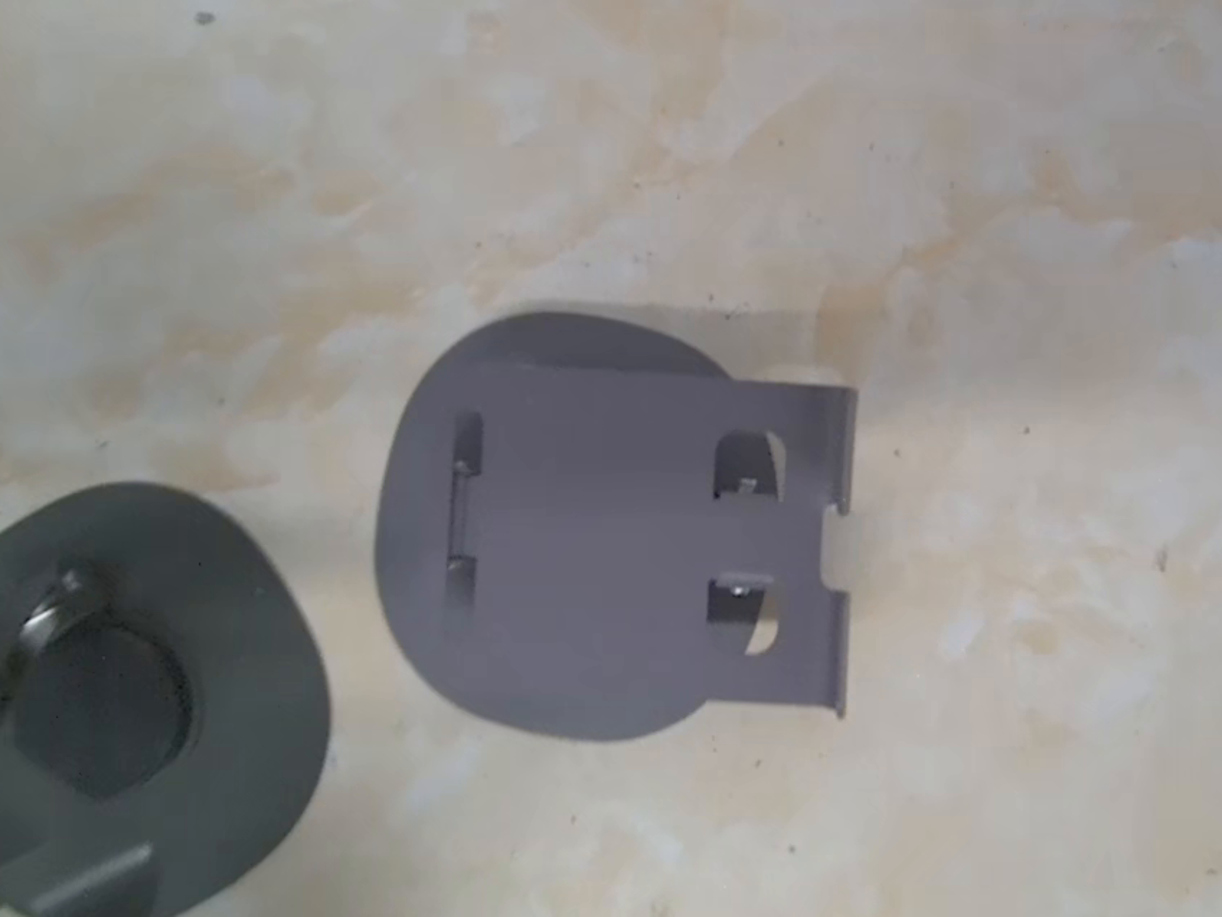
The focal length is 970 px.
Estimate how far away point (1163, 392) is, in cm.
20.9
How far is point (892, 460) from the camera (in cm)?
20.7
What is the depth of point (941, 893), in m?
0.204
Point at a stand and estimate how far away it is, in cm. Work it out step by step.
Location: (617, 528)
Opposite edges: (376, 520), (824, 533)
Size in the image = sqrt((824 - 376)**2 + (533 - 520)**2) = 448 px
Real size ~ 9.3 cm
Distance from the camera = focal length * real size / size in the image = 970 * 9.3 / 448 = 20.1 cm
